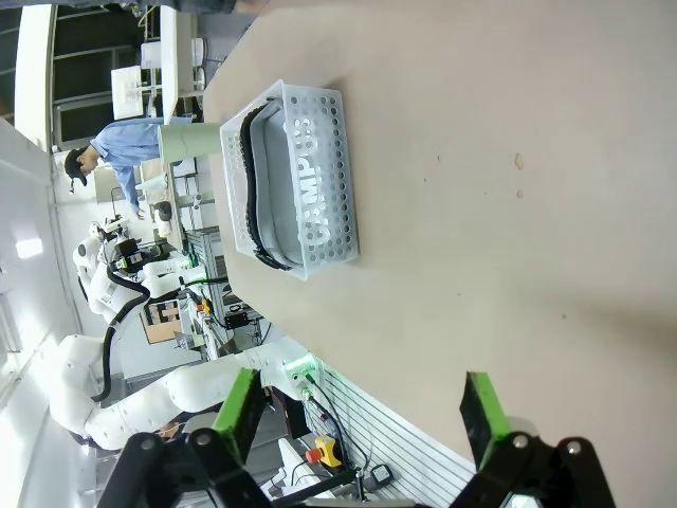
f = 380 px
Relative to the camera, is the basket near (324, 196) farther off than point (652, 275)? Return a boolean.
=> true
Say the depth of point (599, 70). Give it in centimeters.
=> 16.5
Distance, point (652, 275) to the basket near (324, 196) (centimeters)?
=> 31.7
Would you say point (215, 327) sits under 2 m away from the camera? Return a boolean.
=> false
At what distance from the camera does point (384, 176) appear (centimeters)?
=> 36.9
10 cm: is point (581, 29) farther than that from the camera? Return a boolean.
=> true
